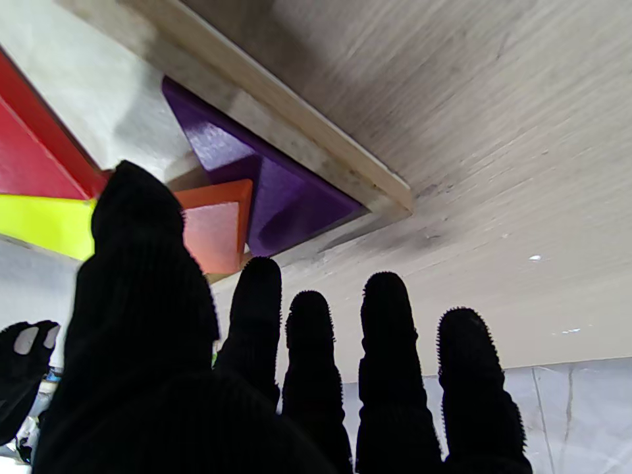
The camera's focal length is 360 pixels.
depth reading for the surface at (228, 89) (cm): 8.7
the surface at (475, 184) farther than the surface at (6, 103) by (cm): 3.2
the surface at (228, 89) to the surface at (6, 103) straight line (cm): 5.8
